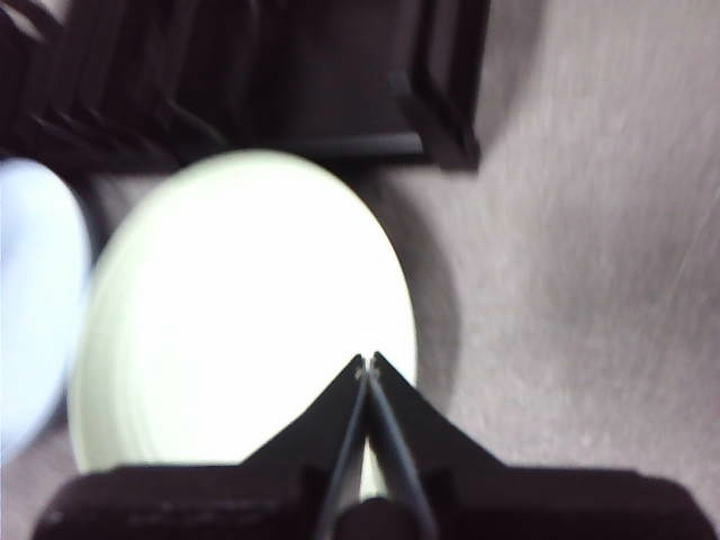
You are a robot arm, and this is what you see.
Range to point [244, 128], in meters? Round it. 0.26 meters
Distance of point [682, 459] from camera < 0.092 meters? No
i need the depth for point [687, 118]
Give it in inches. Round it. 8 inches
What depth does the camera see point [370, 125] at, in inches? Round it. 10 inches
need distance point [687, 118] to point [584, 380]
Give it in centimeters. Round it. 11 centimeters
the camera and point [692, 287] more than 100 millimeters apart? Yes
